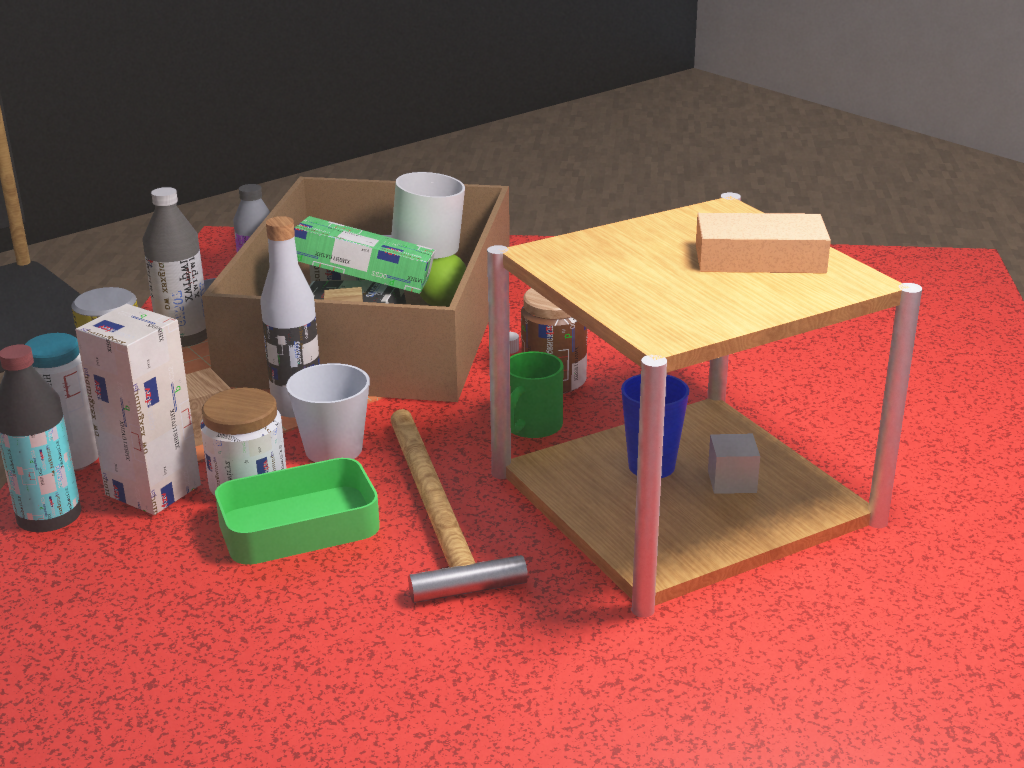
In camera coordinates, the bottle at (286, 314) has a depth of 153 cm.
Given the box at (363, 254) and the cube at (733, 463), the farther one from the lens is the box.
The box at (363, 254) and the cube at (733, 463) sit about 55 cm from each other.
